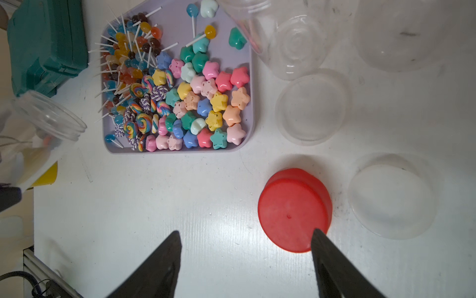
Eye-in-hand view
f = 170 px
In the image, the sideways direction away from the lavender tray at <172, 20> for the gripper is right.
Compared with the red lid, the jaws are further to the left in the image.
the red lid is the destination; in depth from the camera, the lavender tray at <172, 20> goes closer
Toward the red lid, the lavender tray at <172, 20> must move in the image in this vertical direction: down.
